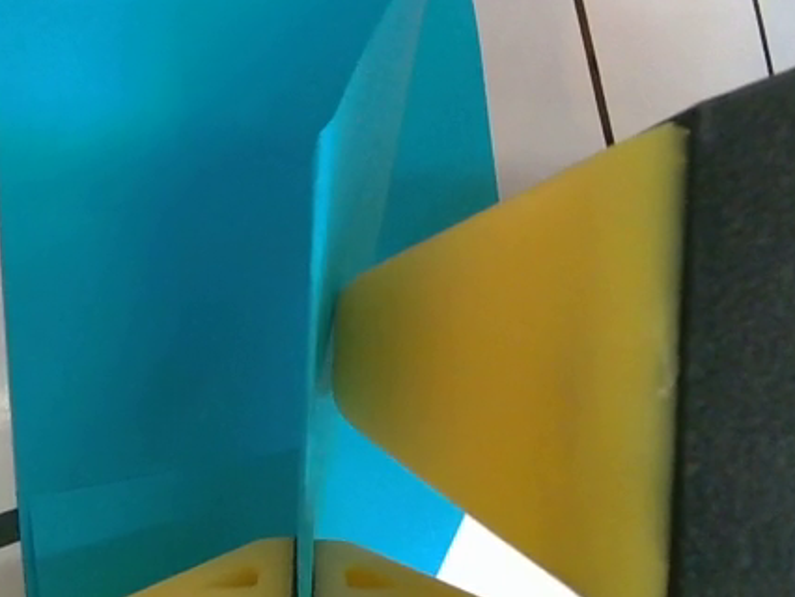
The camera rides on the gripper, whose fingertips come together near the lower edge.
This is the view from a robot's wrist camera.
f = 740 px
lateral move to align with the part-folded teal sheet at column 241, row 107: 10 mm left
vertical error from the gripper's centerline to the part-folded teal sheet at column 241, row 107, wrist view: 49 mm up
the part-folded teal sheet at column 241, row 107 offset from fingertips along pointing direction: 49 mm
